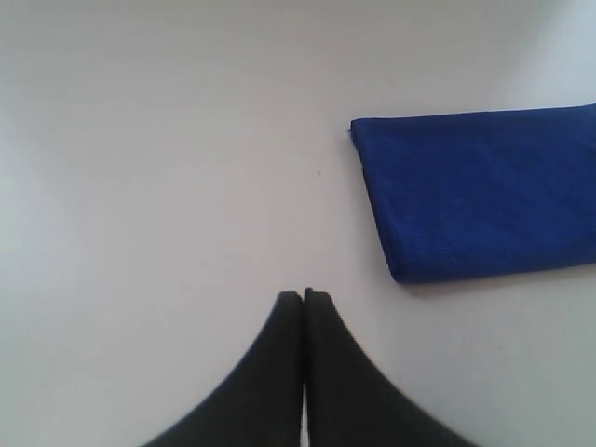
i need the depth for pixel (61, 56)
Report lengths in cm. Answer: 51.4 centimetres
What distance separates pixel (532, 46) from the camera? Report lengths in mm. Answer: 580 millimetres
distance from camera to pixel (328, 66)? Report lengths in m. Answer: 0.531 metres
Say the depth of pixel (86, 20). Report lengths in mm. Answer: 555 millimetres
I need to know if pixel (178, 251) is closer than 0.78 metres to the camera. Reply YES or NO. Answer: YES
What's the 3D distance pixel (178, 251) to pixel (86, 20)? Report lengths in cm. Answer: 34.5 centimetres
